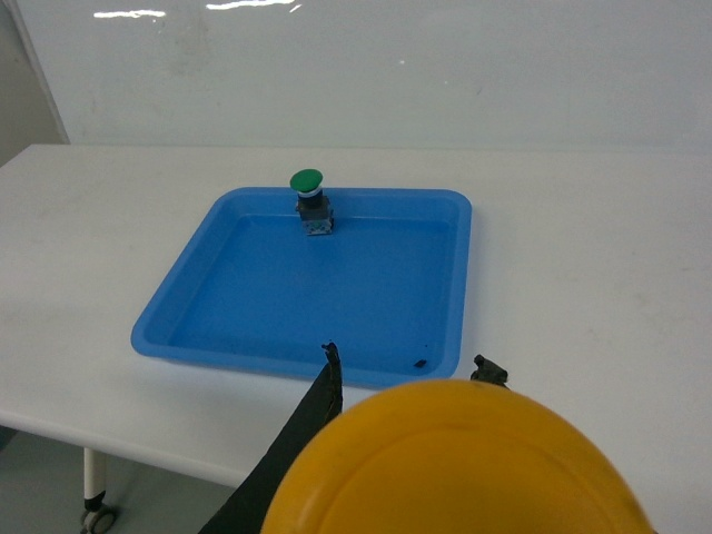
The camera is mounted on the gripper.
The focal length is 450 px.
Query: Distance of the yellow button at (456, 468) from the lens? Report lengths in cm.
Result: 6.6 centimetres
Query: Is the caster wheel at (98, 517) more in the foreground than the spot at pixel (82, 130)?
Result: No
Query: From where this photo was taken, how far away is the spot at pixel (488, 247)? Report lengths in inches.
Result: 19.4 inches
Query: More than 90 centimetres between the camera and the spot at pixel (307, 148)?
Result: No
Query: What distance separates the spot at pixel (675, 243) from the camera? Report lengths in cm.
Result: 46.0 centimetres
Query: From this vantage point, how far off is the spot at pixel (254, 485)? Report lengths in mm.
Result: 78 millimetres
